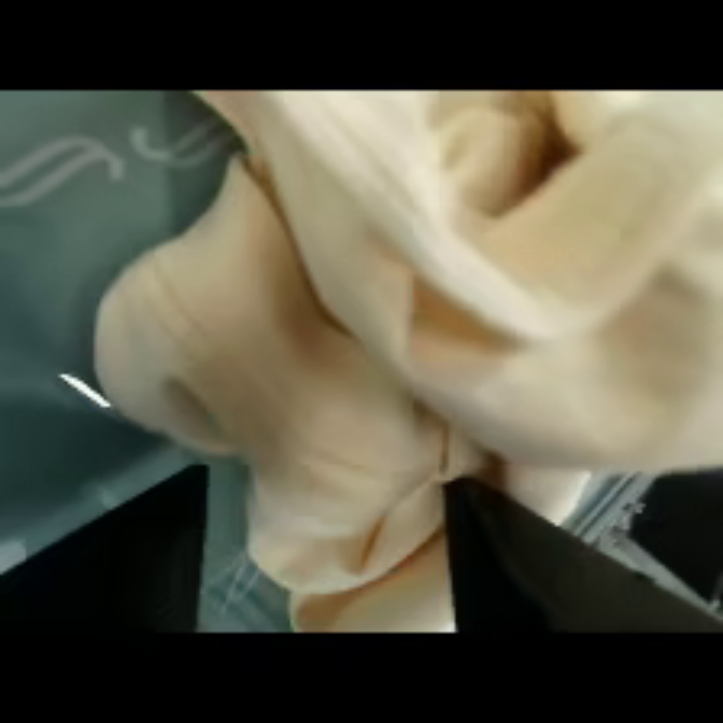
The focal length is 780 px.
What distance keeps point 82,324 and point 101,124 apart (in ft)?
0.119

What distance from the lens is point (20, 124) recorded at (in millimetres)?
124

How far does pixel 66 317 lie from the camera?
0.142m

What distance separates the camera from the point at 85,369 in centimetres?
15.0

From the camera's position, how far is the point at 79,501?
0.160 meters

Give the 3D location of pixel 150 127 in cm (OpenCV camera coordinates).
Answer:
(-3.4, -4.5, 14.1)

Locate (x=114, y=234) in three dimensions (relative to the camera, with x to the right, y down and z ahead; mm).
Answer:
(-41, -26, 143)

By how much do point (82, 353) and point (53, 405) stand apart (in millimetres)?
11

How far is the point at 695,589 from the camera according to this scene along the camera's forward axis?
541 millimetres

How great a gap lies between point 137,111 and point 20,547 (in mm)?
87

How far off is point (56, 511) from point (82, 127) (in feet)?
0.247

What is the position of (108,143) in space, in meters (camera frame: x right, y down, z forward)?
(-0.040, -0.041, 0.136)

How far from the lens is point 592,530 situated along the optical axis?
1.731 feet

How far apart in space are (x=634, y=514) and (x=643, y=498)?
16 millimetres

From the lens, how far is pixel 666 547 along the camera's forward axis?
0.559 meters

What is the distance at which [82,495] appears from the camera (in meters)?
0.160

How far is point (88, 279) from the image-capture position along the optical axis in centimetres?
14.3

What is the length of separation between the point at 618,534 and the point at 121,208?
0.509 m
